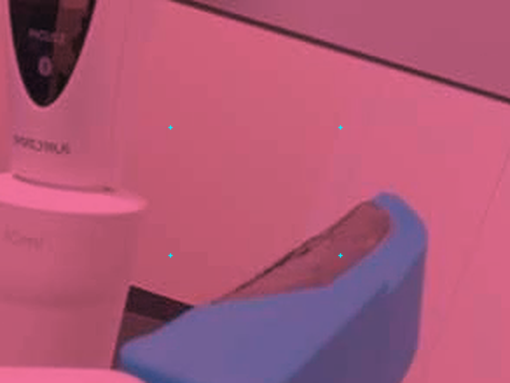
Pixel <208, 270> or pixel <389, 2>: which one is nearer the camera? pixel <389, 2>
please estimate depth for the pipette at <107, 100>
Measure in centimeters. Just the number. 16.8
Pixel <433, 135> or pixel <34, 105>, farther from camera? pixel <433, 135>
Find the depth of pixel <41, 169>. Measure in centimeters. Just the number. 17.0
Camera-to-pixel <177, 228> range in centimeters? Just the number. 104.7
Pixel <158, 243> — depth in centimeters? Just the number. 105.9
